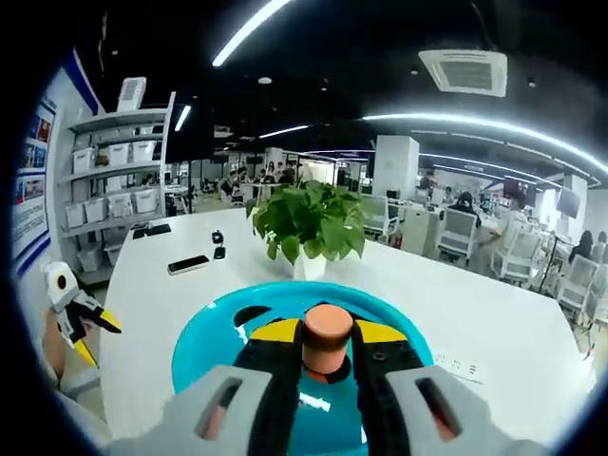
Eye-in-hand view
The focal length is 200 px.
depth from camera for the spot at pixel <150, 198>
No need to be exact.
Maybe 161 centimetres.
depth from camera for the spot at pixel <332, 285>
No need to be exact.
Maybe 22 centimetres.
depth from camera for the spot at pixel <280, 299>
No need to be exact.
Maybe 20 centimetres.
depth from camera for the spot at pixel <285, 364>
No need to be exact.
Maybe 6 centimetres.
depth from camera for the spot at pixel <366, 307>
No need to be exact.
Maybe 19 centimetres.
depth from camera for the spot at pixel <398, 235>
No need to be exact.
Maybe 312 centimetres.
